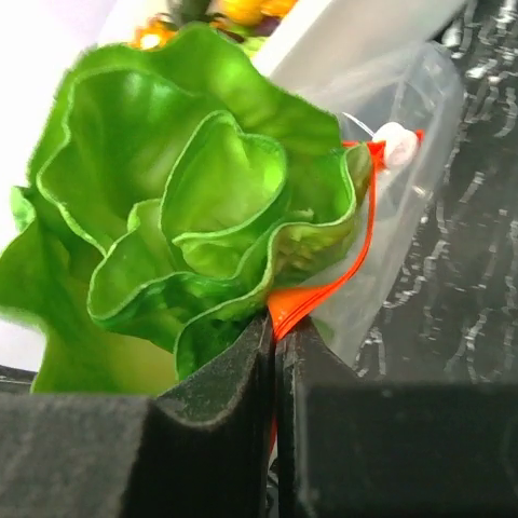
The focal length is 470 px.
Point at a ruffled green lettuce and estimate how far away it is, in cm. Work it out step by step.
Pixel: (185, 205)
Opposite edges: (8, 315), (290, 95)
Span in the image = √((290 - 8)² + (315 - 95)²) = 358 px
Real span ≈ 11.1 cm
Distance = focal length × real span / span in the image = 470 × 11.1 / 358 = 14.6 cm
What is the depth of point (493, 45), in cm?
38.7
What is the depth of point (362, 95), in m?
0.428
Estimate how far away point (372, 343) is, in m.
0.420
